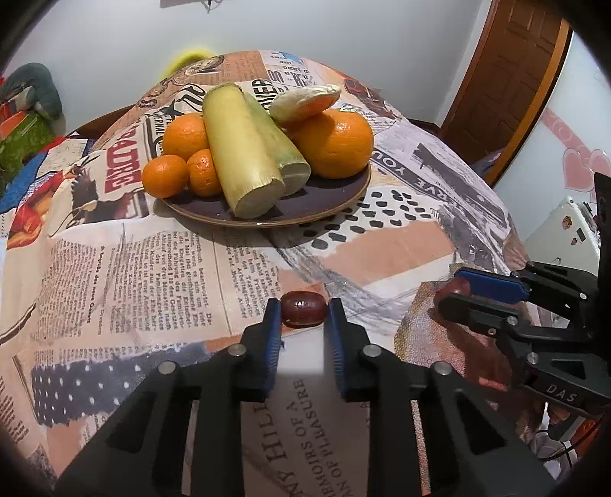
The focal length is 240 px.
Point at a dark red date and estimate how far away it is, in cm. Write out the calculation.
Pixel: (304, 308)
Edges: (303, 290), (305, 328)
Size in the image = √((305 − 303)² + (328 − 290)²) = 38 px
Physical size ≈ 2.0 cm
Depth = focal length × physical size ÷ size in the image = 240 × 2.0 ÷ 38 = 12.6 cm
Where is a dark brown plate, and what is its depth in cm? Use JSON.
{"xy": [336, 198], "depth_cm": 16.6}
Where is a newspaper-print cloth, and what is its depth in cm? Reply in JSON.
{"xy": [115, 275], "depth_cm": 11.2}
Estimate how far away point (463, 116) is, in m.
1.49
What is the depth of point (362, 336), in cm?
8.9
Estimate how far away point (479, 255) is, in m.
0.17
